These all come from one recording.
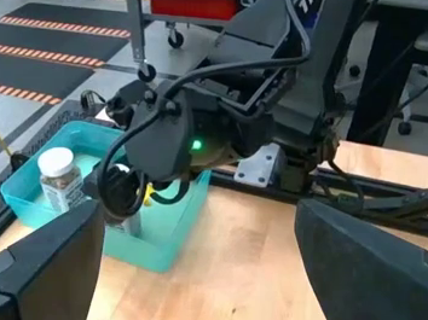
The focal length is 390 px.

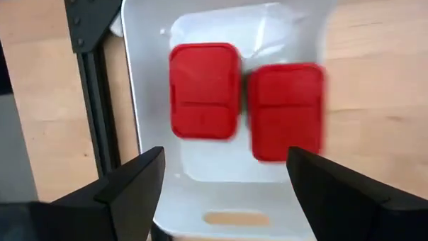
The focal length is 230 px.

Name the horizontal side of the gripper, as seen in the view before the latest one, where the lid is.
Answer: left
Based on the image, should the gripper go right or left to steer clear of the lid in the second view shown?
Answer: left
